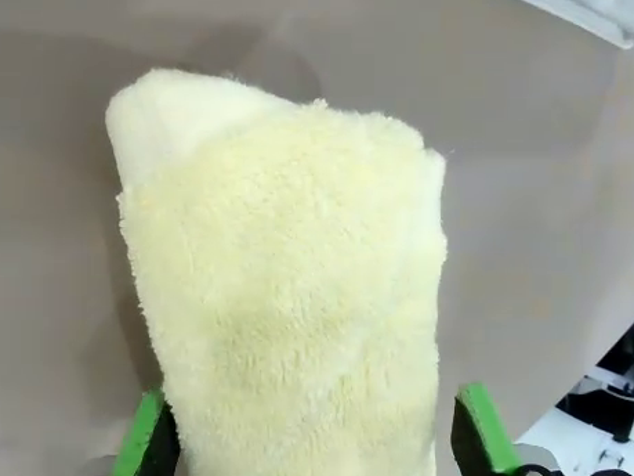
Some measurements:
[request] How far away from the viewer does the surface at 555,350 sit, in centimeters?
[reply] Approximately 35.9 centimetres
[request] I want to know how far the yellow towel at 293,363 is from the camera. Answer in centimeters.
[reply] Approximately 10.2 centimetres
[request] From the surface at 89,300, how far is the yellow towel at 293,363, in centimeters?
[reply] Approximately 6.6 centimetres
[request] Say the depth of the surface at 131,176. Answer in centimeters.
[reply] Approximately 9.9 centimetres
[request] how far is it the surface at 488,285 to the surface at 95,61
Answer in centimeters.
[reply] Approximately 22.3 centimetres
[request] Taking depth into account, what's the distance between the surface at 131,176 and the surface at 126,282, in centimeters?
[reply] Approximately 4.9 centimetres
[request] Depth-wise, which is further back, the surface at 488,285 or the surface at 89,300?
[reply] The surface at 488,285
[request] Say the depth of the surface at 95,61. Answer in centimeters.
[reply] Approximately 12.0 centimetres
